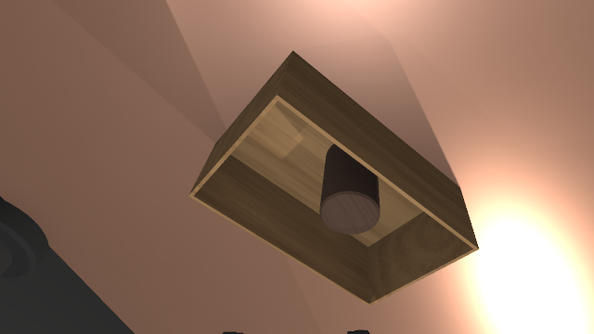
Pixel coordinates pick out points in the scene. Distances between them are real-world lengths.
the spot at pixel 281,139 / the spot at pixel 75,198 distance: 0.18 m
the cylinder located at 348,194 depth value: 0.19 m
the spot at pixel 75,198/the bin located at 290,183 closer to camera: the bin located at 290,183
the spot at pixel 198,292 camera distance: 0.36 m
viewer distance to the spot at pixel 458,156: 0.23 m
